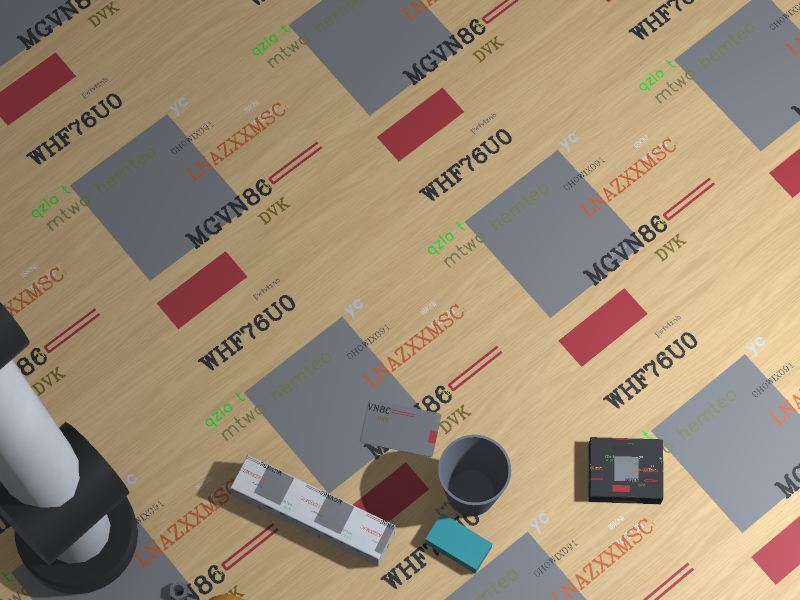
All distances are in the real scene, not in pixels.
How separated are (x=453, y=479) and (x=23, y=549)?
498 millimetres

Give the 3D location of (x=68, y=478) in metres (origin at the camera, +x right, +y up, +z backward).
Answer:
(-0.347, -0.187, -2.492)

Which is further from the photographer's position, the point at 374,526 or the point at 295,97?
the point at 295,97

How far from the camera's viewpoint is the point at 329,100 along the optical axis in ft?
9.587

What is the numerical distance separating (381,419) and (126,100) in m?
0.513

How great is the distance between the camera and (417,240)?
2.863 m

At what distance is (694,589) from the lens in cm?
272.5

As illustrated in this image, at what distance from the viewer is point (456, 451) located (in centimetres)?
270.0

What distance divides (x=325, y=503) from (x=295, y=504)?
34mm

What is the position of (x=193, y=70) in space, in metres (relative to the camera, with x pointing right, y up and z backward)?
(-0.254, 0.283, -2.933)

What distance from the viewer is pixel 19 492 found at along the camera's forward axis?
2.477 meters

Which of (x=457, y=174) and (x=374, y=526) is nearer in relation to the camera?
(x=374, y=526)

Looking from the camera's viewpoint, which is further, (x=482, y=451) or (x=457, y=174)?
(x=457, y=174)

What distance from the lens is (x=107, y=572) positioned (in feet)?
8.820

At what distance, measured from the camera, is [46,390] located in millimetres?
2795

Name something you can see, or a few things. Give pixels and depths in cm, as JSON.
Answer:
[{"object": "box", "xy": [312, 510], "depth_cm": 271.1}, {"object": "block", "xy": [458, 543], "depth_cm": 271.7}]

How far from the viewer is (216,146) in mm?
2900

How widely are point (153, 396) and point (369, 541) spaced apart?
0.315 metres
